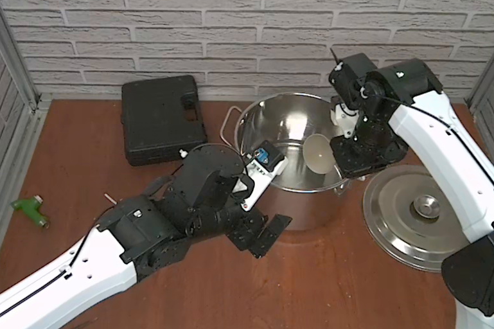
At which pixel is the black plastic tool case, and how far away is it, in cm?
(152, 110), 114.9 cm
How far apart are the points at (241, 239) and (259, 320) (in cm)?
31.0
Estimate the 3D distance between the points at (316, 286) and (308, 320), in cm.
7.4
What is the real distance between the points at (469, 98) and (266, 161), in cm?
89.8
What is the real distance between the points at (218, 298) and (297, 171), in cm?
35.7
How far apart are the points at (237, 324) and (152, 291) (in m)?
0.177
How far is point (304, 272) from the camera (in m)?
0.933
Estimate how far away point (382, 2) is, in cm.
105.1
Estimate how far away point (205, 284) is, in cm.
91.7
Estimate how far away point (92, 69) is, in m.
1.199
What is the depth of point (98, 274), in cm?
46.4
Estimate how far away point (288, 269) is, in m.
0.939
